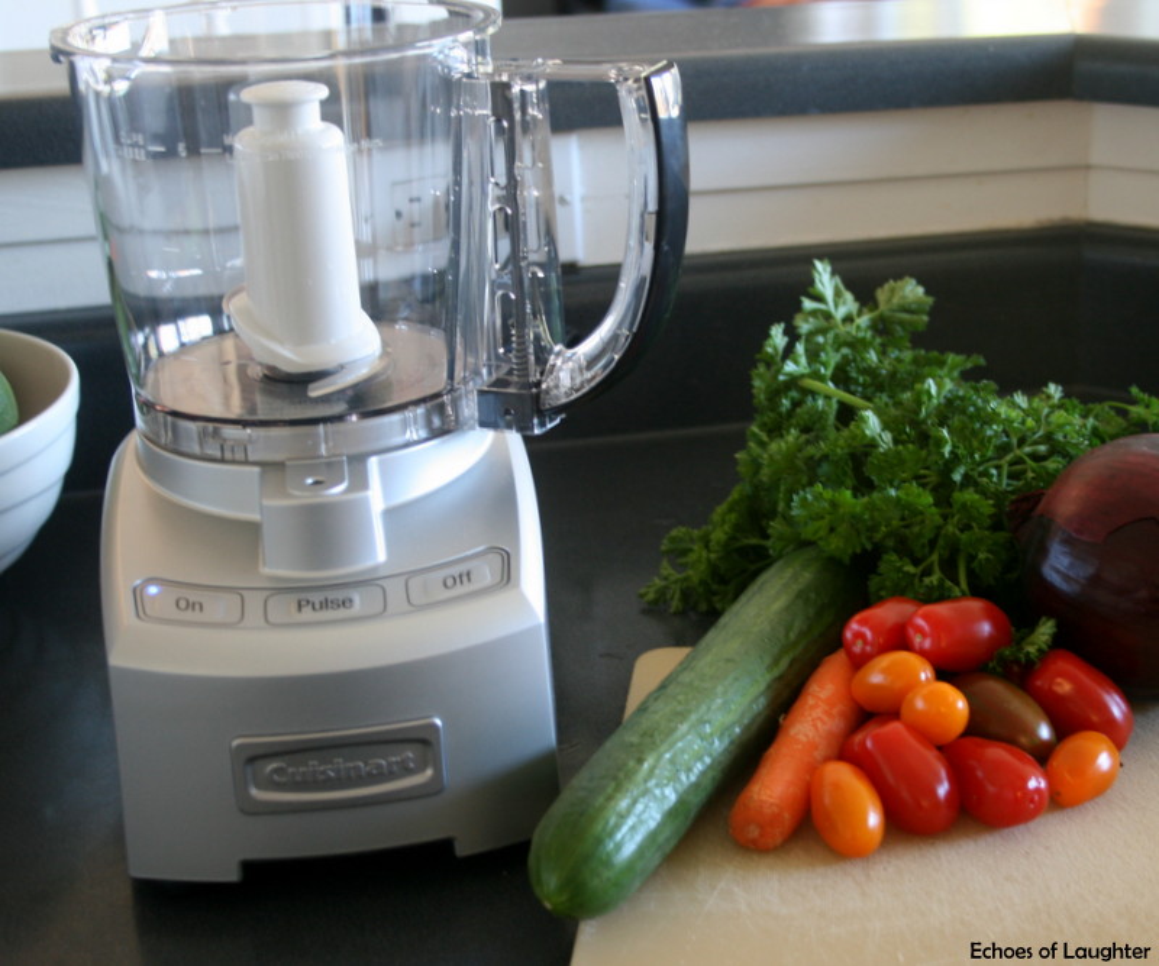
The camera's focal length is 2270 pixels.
Operator: Ignore everything else; how wide is the cucumber near x=690, y=736? Report lengths in cm.
Robot: Approx. 4.5 centimetres.
Operator: Is the orange cherry tomato near x=846, y=810's width bigger than 5 centimetres? Write 1 for yes and 0 for no.
Robot: 0
Operator: Width of the food processor base near x=328, y=678 greater than 10 centimetres? Write 1 for yes and 0 for no.
Robot: 1
Operator: Estimate the food processor handle near x=641, y=241's real width, not how big it looks in the image. Report lengths in cm.
Robot: Approx. 7.1 centimetres.
Operator: How long is the food processor handle near x=641, y=241, measured along its longest visible side? Report lengths in cm.
Robot: Approx. 15.0 centimetres.
Operator: Check the length of the cherry tomato near x=907, y=777. Report lengths in cm.
Robot: Approx. 5.2 centimetres.
